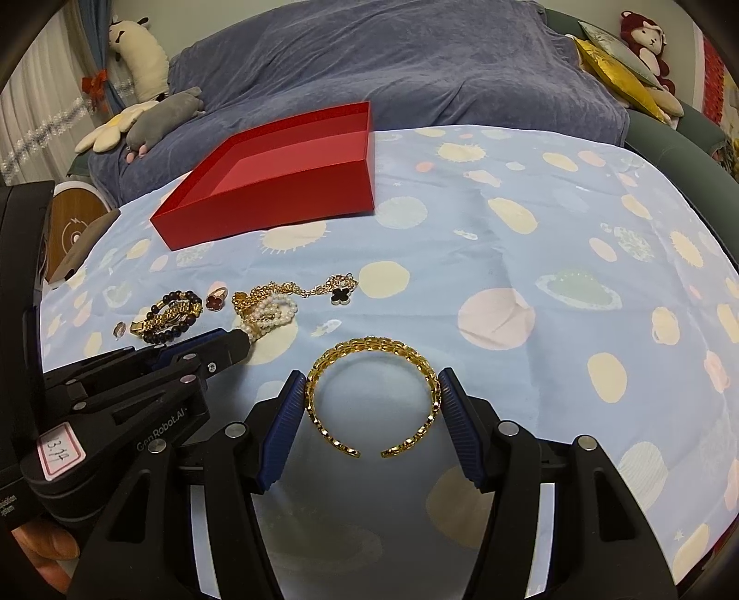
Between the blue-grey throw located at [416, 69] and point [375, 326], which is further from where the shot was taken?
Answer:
blue-grey throw located at [416, 69]
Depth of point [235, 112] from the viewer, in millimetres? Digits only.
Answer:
799
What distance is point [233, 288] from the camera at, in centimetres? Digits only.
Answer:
21.0
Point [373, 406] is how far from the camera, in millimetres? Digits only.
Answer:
139
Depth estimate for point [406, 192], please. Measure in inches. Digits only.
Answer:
10.2
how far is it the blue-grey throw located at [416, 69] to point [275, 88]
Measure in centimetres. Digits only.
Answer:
58.0
